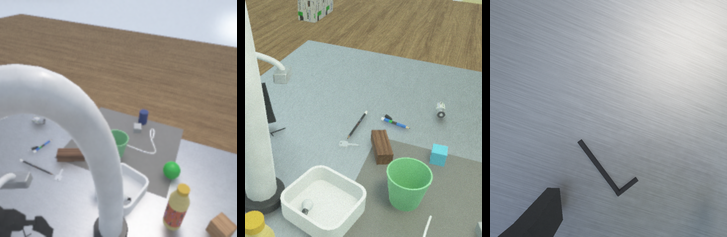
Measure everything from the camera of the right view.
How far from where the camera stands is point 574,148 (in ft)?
0.494

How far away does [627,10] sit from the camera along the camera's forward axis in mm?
153

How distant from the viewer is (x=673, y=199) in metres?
0.150

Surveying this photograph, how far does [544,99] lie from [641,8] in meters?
0.084

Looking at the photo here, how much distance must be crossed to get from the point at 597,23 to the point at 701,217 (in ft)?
0.466

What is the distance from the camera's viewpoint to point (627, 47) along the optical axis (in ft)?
0.500

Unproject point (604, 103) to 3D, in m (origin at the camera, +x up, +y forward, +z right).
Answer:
(0.010, 0.151, -0.002)

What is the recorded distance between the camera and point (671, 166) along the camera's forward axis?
150 mm

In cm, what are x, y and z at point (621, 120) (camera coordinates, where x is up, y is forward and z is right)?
(-0.1, 15.1, 0.9)

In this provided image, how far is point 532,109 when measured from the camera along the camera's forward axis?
0.496 ft

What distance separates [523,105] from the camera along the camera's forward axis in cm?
15.1

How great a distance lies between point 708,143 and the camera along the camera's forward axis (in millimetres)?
151

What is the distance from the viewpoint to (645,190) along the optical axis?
0.150 metres

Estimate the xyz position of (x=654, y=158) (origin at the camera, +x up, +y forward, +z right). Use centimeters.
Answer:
(-2.6, 15.0, 2.9)
